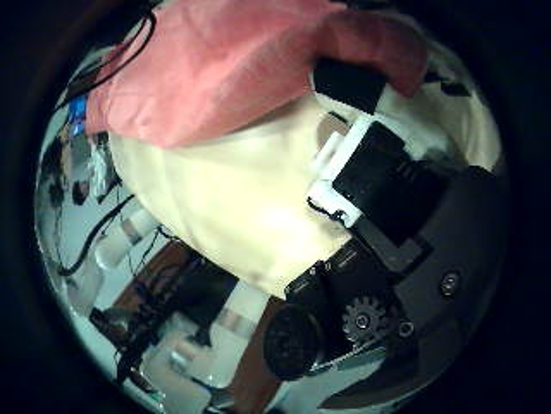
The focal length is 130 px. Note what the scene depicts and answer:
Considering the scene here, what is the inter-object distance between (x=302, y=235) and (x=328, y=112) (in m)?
0.114

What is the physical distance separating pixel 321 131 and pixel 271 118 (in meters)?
0.037

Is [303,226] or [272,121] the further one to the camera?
[303,226]

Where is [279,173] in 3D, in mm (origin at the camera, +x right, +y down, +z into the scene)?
(8, -25, 107)

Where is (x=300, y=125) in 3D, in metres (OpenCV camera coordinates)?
(0.021, -0.055, 0.081)

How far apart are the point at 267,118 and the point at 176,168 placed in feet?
0.495

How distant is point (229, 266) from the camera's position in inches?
10.51

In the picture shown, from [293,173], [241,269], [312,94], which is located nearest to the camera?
[312,94]

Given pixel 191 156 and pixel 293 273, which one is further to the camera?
pixel 293 273

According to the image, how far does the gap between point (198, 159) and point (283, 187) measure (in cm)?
10.1

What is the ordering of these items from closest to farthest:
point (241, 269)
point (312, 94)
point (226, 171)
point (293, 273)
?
point (312, 94), point (226, 171), point (293, 273), point (241, 269)

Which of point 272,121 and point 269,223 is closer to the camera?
point 272,121

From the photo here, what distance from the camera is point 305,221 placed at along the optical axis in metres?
0.123

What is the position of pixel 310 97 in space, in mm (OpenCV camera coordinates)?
(27, -70, 68)

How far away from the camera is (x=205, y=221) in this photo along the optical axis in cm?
19.8

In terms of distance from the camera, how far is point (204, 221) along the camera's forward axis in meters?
0.201

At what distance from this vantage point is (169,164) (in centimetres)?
16.0

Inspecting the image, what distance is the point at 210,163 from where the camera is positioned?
0.421ft

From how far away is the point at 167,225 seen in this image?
1.012 feet

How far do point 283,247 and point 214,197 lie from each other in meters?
0.107

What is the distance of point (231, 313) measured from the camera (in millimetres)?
228

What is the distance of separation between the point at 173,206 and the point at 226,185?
174mm

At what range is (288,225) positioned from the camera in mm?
134
